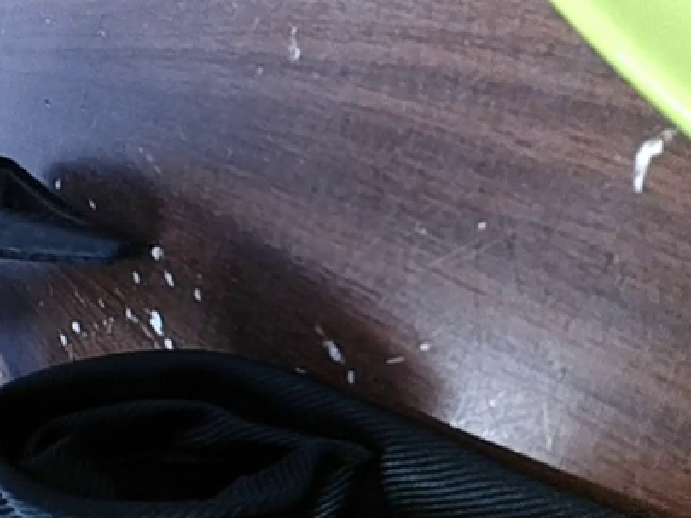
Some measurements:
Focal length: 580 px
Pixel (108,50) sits 0.13 metres from the camera.
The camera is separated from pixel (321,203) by 0.09 metres.
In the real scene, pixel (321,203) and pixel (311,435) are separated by 0.04 metres, point to point.
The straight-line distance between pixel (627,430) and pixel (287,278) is 0.06 metres.
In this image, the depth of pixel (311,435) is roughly 0.09 metres.
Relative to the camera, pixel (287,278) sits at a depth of 0.10 metres.
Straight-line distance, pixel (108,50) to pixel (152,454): 0.10 metres.
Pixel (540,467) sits 0.07 metres from the camera.
